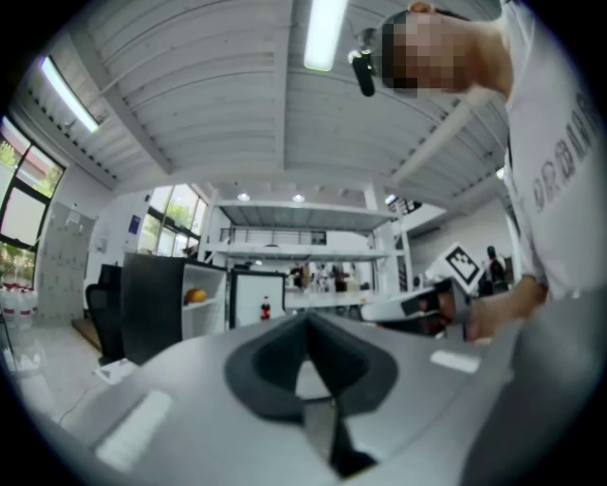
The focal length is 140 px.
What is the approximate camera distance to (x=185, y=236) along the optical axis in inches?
183.72

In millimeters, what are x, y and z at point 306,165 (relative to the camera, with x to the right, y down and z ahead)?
(29, -1147, 1984)

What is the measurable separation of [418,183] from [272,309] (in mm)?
3213

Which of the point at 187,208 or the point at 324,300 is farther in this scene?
the point at 187,208

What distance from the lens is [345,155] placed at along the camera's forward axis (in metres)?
1.839

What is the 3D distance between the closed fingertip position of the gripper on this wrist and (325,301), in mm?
1047

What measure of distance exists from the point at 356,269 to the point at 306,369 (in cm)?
418.4

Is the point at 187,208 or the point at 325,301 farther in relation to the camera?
the point at 187,208

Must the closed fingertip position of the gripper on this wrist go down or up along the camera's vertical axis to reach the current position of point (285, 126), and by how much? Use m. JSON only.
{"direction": "up", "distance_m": 1.423}

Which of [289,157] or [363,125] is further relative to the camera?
[289,157]

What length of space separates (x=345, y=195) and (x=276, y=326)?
4916 mm

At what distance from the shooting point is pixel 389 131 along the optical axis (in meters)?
1.372

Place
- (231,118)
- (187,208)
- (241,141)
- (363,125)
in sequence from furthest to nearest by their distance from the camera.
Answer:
(187,208) > (241,141) > (363,125) > (231,118)

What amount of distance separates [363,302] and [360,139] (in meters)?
1.919

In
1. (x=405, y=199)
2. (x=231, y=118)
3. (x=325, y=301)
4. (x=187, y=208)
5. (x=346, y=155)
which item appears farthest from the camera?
(x=187, y=208)

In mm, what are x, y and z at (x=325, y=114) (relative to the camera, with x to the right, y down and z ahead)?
(231, -1415, 1259)

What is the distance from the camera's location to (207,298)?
69.4 cm

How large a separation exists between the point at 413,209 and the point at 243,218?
4760mm

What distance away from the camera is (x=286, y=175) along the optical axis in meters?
1.911

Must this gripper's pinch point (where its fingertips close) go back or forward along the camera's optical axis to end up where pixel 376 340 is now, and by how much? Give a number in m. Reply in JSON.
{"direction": "back", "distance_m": 0.051}

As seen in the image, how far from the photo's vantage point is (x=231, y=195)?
5437mm

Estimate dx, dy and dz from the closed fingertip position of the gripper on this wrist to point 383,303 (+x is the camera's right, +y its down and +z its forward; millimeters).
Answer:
(93, 25, 53)

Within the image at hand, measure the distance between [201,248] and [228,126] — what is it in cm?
147.2

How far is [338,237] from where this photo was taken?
14.765ft

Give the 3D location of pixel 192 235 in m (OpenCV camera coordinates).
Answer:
(-4.607, -0.264, 4.960)

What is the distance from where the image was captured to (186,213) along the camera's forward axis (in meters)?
4.564

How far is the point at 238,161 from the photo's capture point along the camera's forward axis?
6.134 ft
